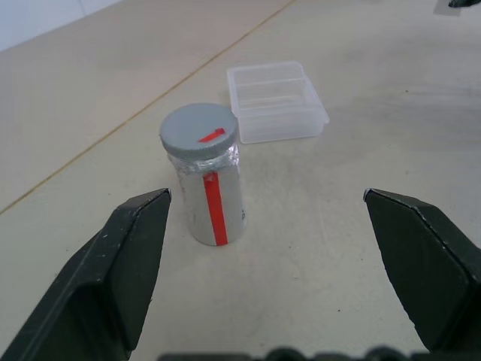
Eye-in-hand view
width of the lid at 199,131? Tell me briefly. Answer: roughly 5.0 cm
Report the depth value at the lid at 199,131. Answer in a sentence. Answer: The camera is 18.7 cm from the lid at 199,131.
